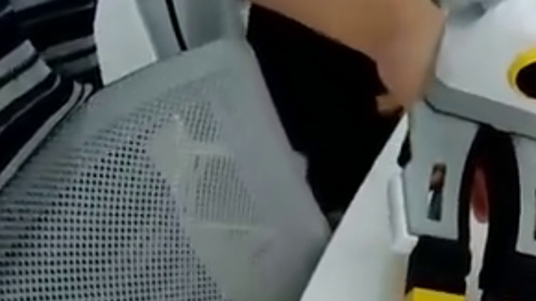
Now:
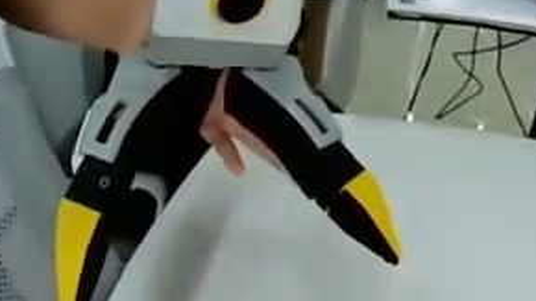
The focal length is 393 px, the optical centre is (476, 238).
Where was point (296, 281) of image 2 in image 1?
hidden
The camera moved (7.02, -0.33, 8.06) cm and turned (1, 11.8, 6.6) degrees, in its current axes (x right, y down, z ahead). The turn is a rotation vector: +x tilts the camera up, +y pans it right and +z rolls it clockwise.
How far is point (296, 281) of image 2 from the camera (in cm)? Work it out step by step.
In image 1: hidden, so can't triangulate
Depth by eye ≈ 23.0 cm
